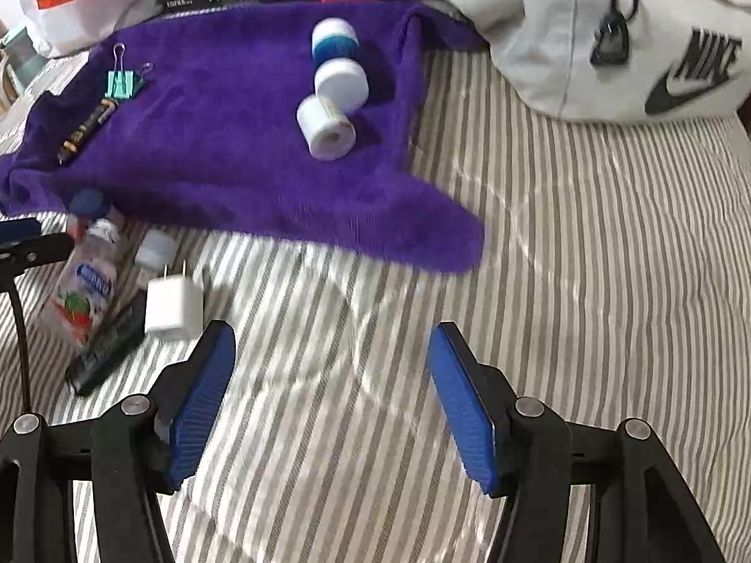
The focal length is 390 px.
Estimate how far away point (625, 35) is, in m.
0.164
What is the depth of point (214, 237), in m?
0.233
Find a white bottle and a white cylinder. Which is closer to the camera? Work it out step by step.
White bottle: pixel (78, 301), depth ≈ 18.6 cm
White cylinder: pixel (329, 134), depth ≈ 23.0 cm
Depths: 18.6 < 23.0
Closer to the camera: white bottle
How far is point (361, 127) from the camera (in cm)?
25.7
